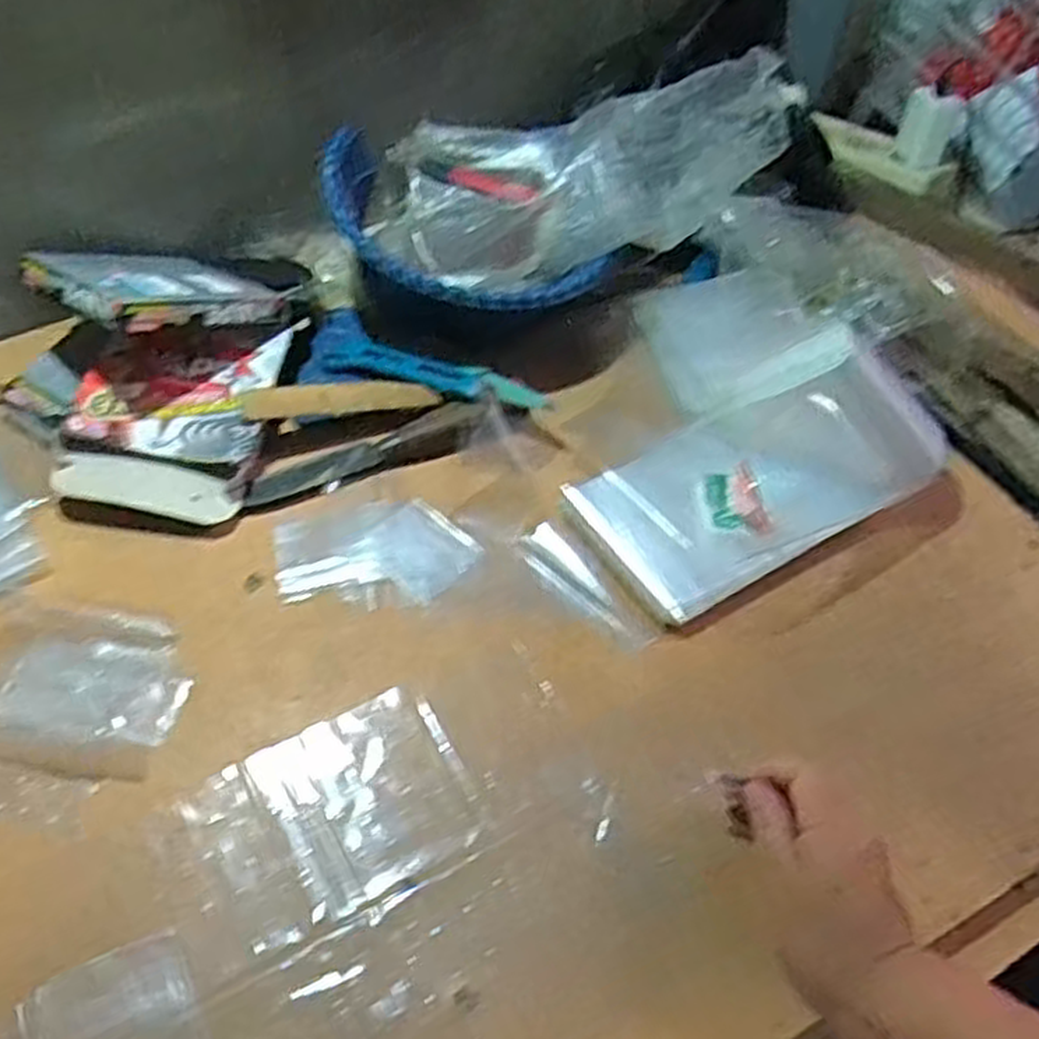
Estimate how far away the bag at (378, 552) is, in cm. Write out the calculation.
Edges: (274, 555), (484, 550)
Physical size ~ 14.7 cm
Size in the image = sqrt((484 - 274)**2 + (555 - 550)**2) = 210 px
Focal length ~ 900 px
Distance = focal length * physical size / size in the image = 900 * 14.7 / 210 = 63.0 cm
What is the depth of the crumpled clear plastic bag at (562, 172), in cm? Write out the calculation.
Edges: (367, 228), (789, 133)
Physical size ~ 34.8 cm
Size in the image = sqrt((789 - 367)**2 + (228 - 133)**2) = 433 px
Distance = focal length * physical size / size in the image = 900 * 34.8 / 433 = 72.3 cm
